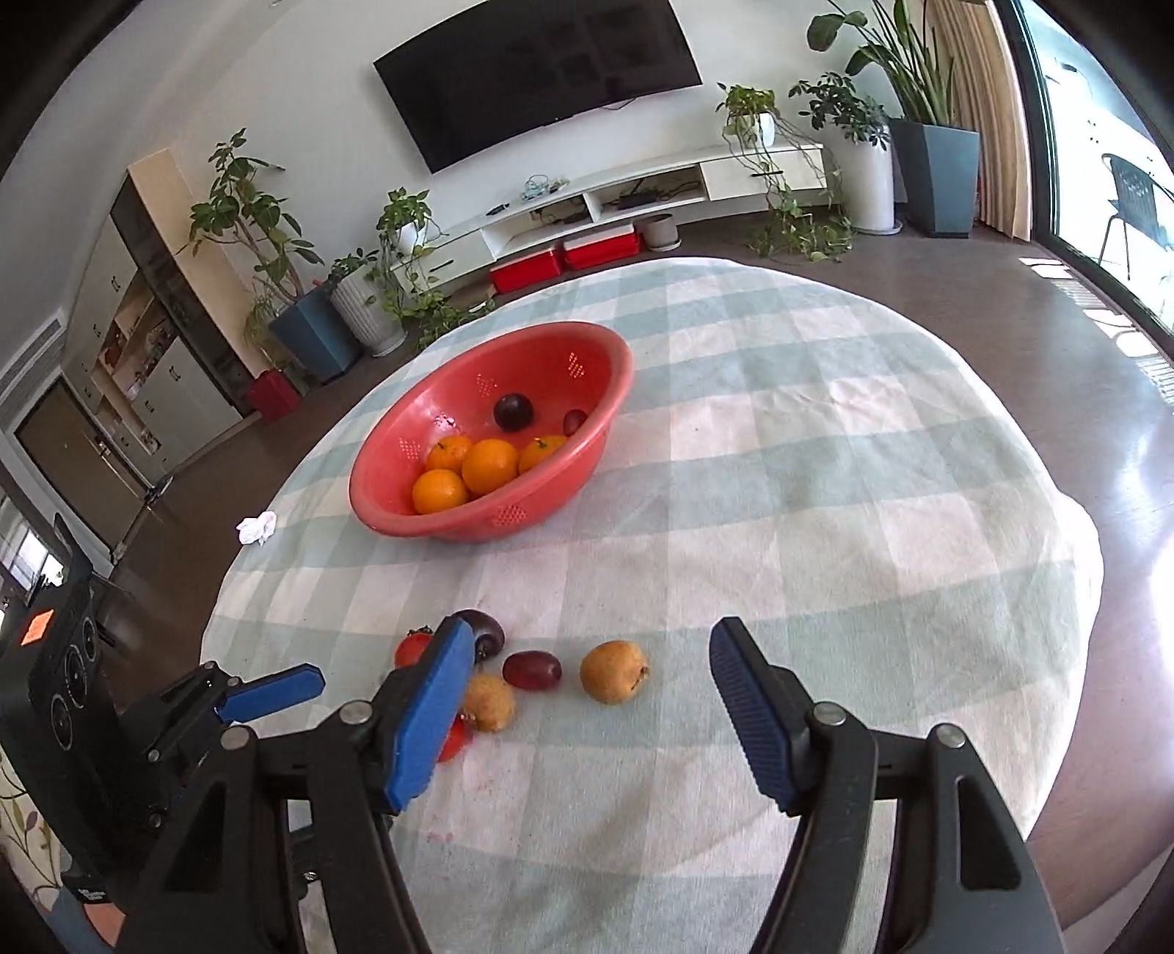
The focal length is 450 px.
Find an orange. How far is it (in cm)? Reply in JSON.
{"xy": [491, 461], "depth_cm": 26.4}
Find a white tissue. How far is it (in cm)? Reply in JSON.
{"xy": [254, 528], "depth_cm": 37.1}
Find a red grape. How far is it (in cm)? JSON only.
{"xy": [527, 671], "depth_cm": 18.6}
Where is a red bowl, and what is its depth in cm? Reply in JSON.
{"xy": [564, 365], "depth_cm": 31.3}
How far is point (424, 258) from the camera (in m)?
1.75
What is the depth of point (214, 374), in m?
2.31
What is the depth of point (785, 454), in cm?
23.0
